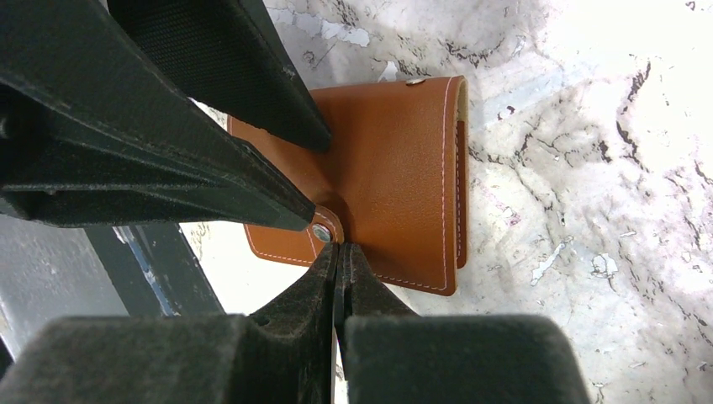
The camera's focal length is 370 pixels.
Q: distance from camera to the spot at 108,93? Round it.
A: It's 6 cm away.
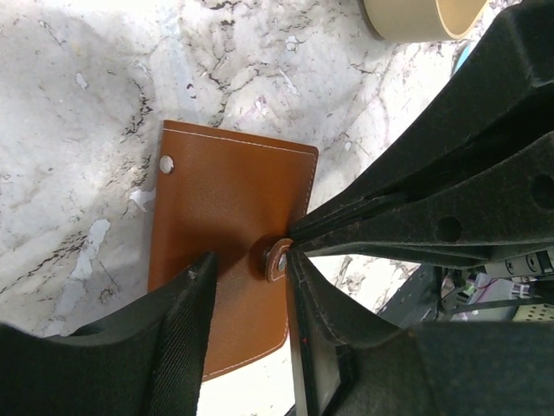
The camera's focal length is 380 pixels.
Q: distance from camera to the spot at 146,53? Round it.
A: It's 13 cm away.
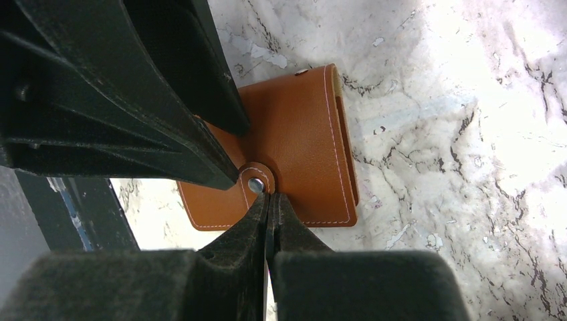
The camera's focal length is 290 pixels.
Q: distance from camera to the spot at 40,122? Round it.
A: It's 8 cm away.
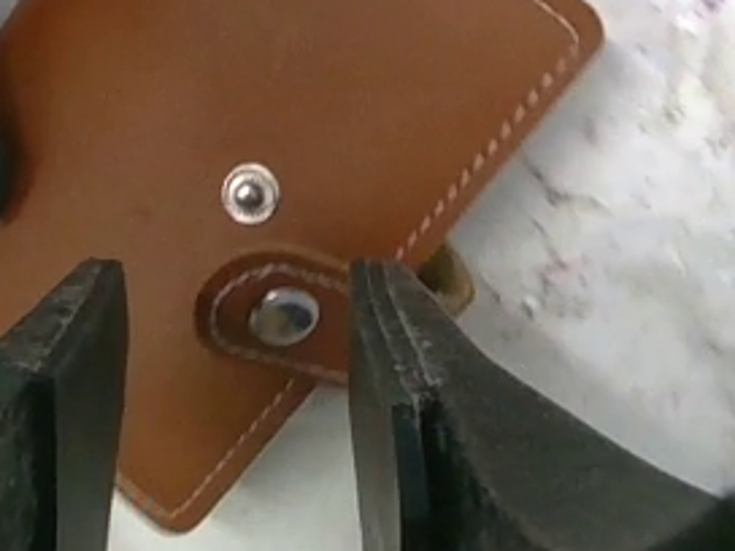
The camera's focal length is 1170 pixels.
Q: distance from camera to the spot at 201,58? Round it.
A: It's 17 cm away.
